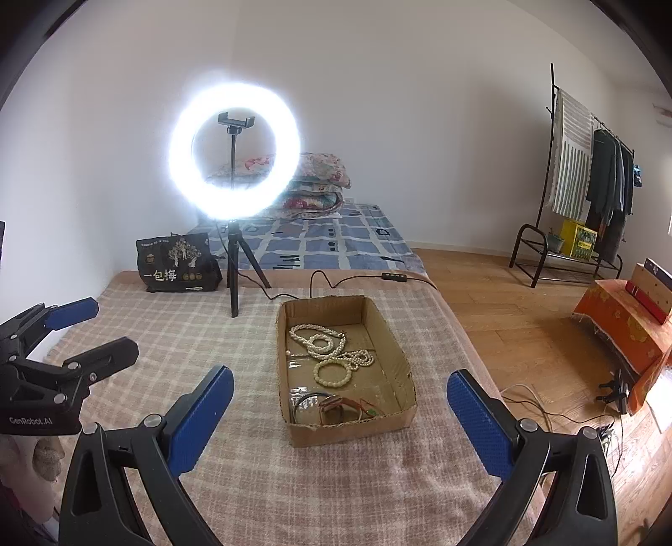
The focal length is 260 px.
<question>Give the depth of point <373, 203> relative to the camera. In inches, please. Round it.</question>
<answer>The depth is 67 inches.</answer>
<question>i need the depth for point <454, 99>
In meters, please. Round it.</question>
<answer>1.27 meters from the camera.</answer>
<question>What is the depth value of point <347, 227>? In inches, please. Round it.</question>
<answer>Maybe 46 inches.</answer>
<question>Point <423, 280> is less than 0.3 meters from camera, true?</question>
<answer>No.</answer>
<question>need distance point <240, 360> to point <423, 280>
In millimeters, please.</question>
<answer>It comes to 519 millimeters.</answer>
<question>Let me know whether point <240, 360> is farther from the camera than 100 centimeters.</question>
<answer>No.</answer>
